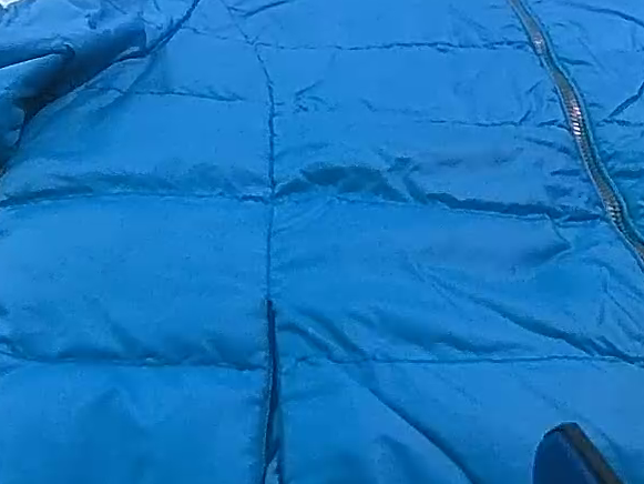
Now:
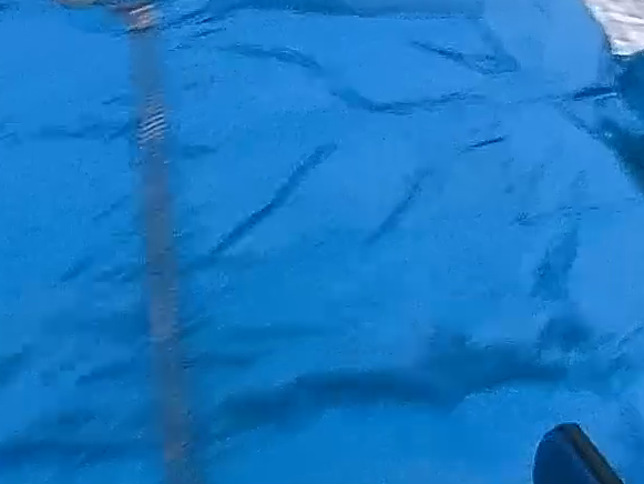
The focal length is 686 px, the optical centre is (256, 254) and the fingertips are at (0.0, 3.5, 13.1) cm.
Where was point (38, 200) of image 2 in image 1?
[476, 80]
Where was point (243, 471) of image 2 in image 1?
out of view
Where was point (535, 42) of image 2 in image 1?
out of view
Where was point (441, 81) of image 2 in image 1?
out of view
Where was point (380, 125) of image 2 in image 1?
out of view
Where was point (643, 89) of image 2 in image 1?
out of view
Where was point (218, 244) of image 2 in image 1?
[612, 112]
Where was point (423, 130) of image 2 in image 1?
out of view
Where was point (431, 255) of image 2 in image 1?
out of view
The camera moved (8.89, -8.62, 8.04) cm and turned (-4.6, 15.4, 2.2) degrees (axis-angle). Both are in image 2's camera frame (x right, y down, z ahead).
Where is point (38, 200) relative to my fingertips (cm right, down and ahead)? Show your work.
Same point in image 1: (476, 80)
Lens distortion: too large to triangulate
Estimated depth: about 21.5 cm
Right of the camera: about -7.1 cm
Down from the camera: about -1.8 cm
Offset = (right, down, depth) - fingertips = (-7.1, -1.8, 21.5) - (0.0, 3.5, 13.1) = (-7.1, -5.3, 8.4) cm
Between the fingers? no
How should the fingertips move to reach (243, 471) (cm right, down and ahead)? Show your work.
Same point in image 1: out of view, so can't triangulate
Estimated depth: about 16.4 cm
Right of the camera: about -0.3 cm
Down from the camera: about 5.4 cm
Offset = (right, down, depth) - fingertips = (-0.3, 5.4, 16.4) - (0.0, 3.5, 13.1) = (-0.3, 1.9, 3.3) cm
Between the fingers? no
